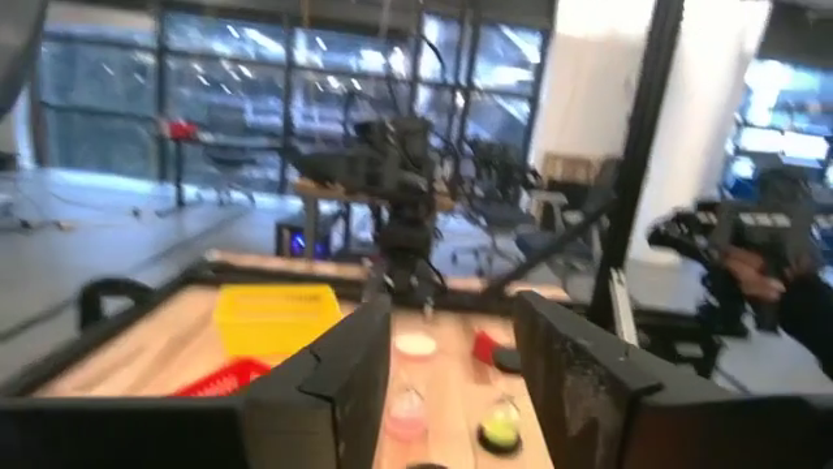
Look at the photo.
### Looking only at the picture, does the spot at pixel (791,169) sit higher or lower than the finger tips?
higher

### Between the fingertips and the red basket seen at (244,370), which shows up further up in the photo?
the fingertips

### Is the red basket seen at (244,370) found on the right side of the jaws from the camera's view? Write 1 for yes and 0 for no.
0

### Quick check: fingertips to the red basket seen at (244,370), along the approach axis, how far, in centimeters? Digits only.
25.5

